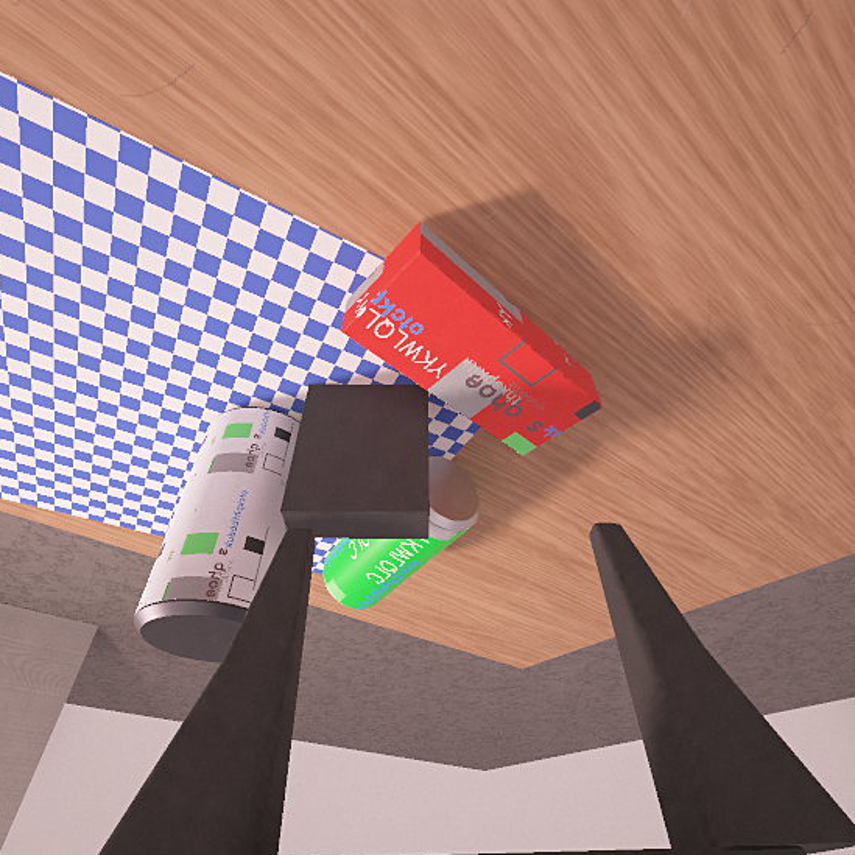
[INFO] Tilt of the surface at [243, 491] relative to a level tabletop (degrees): 90°
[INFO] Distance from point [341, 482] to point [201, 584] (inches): 2.8 in
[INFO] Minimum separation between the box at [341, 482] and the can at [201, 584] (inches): 0.4 in
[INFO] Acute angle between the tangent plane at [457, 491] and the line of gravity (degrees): 0°
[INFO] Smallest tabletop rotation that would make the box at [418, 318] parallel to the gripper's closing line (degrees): 42°
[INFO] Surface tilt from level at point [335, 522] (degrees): 0°
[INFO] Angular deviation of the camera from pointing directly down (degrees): 47°
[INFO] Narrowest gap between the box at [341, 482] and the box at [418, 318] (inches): 0.5 in
